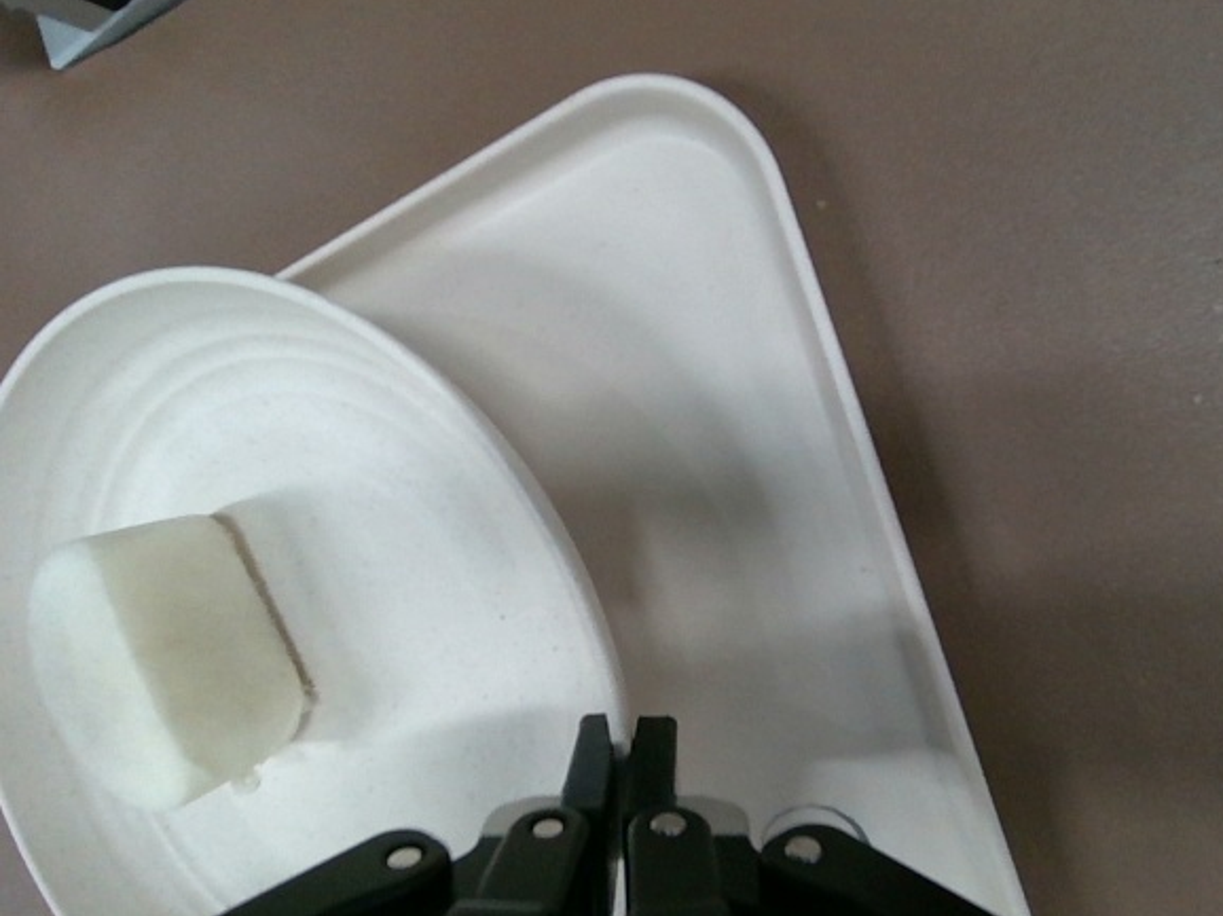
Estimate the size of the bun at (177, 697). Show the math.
Actual size ~ 5.7 cm
Edge pixels: (111, 531), (214, 788)
Size in the image = sqrt((214 - 111)**2 + (788 - 531)**2) = 277 px
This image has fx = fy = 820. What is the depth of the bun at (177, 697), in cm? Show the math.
Depth = focal length * actual size / size in the image = 820 * 5.7 / 277 = 16.9 cm
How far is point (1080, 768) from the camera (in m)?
0.151
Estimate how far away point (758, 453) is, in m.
0.169
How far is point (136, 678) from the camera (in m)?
0.164
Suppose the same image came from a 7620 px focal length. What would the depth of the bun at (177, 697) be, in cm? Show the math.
Depth = focal length * actual size / size in the image = 7620 * 5.7 / 277 = 156.8 cm
